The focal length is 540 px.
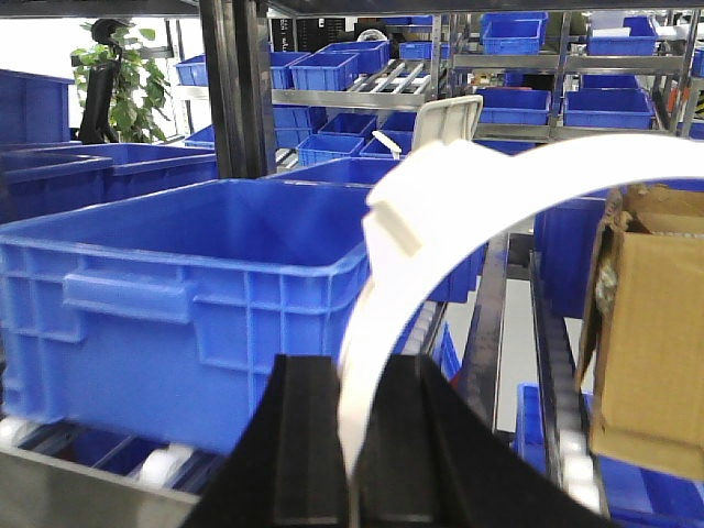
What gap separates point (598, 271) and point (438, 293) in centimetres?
40.7

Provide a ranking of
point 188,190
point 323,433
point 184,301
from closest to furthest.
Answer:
point 323,433, point 184,301, point 188,190

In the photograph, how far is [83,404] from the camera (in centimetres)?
43.9

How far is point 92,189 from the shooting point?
832 millimetres

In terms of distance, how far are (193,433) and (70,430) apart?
0.434 ft

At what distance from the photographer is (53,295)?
41.8cm

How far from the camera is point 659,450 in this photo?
0.42 m

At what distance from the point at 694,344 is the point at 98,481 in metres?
0.44

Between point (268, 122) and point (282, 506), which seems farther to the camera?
point (268, 122)

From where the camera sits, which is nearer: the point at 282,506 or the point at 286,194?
the point at 282,506

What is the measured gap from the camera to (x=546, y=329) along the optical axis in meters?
0.69

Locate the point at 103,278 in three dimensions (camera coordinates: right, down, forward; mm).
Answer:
(-176, 21, 385)

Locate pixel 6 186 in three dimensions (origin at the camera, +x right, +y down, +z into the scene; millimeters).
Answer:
(-439, -80, 689)

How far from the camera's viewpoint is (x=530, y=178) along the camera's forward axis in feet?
0.33

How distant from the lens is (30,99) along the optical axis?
1.18 metres

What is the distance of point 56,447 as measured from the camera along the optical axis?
0.45 metres

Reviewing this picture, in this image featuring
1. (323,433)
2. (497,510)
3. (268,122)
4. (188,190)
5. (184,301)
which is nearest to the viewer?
(497,510)

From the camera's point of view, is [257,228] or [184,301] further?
[257,228]

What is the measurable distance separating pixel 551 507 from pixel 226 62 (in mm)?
1023

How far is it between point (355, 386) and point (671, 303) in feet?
1.22

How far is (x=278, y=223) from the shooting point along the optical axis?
790 mm

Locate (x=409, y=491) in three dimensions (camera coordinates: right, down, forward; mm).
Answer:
(8, 36, 82)

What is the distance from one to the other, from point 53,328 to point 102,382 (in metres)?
0.06
